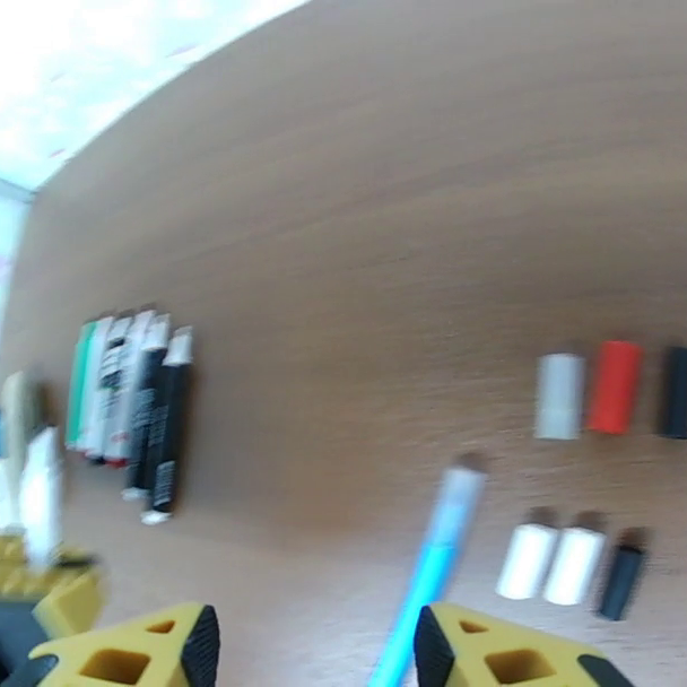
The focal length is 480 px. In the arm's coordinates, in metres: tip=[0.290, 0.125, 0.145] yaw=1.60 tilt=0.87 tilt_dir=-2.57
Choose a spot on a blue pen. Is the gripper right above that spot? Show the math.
Blue pen: pixel (438, 559)
Where the gripper would land: (488, 544)
Error right in the picture ≈ -0.020 m
Error up in the picture ≈ -0.006 m
Picture right, in the arm's axes = (cos(yaw), sin(yaw)) = (cos(1.60), sin(1.60)) = (-0.029, 1.000)
Picture up, in the arm's axes = (-sin(yaw), cos(yaw)) = (-1.000, -0.029)
Move = error right × picture right + error up × picture up = -0.020 × (-0.029, 1.000) + (-0.006) × (-1.000, -0.029) = (0.007, -0.020) m
New position = tip + move = (0.290, 0.125) + (0.007, -0.020) = (0.297, 0.105) m
Length of the move = √(0.007² + (-0.020)²) = 0.021 m
Lined up (within 0.02 m)? 0.021 ≥ 0.02, so no
